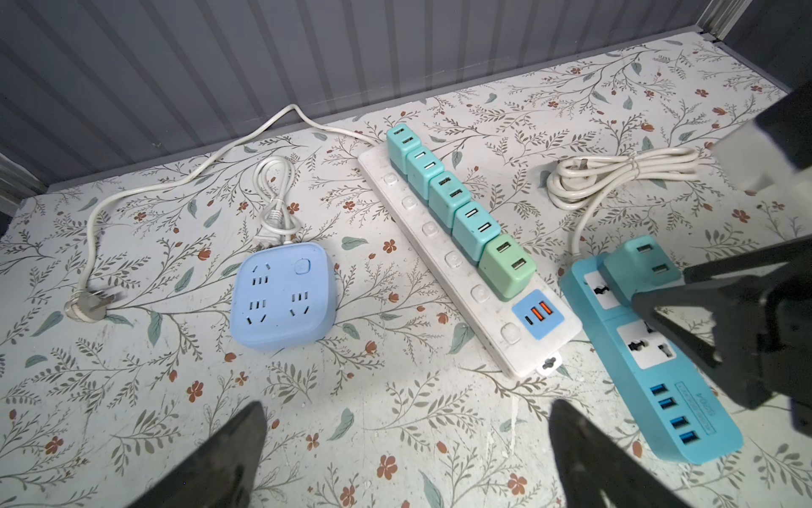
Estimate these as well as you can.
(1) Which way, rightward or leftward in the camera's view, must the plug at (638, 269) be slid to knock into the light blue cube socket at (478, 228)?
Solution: leftward
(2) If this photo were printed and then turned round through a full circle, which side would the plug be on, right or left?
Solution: right
